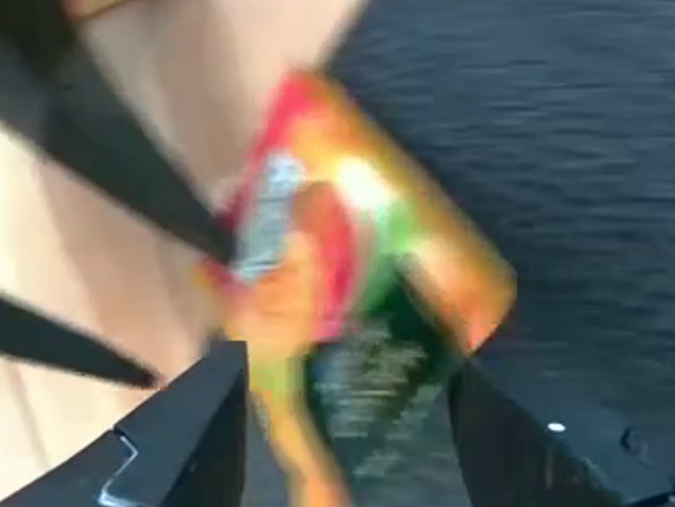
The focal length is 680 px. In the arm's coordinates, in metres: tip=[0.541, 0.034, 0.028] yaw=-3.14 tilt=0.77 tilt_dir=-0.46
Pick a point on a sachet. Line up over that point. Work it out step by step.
Sachet: at (352, 308)
Where the gripper would land: (399, 369)
Gap right in the image ~ -0.011 m
Gap up in the image ~ 0.010 m
Image right, in the arm's axes = (cos(yaw), sin(yaw)) = (cos(-3.14), sin(-3.14)) = (-1.000, -0.002)
Image up, in the arm's axes = (-sin(yaw), cos(yaw)) = (0.002, -1.000)
Move = gap right * image right + gap up * image up = -0.011 * (-1.000, -0.002) + 0.010 * (0.002, -1.000) = (0.011, -0.010) m
Goal = tip + move = (0.541, 0.034) + (0.011, -0.010) = (0.552, 0.024) m
Length of the move = sqrt(0.011**2 + (-0.010)**2) = 0.015 m
Lined up before moving (within 0.02 m)? 0.015 < 0.02, so yes
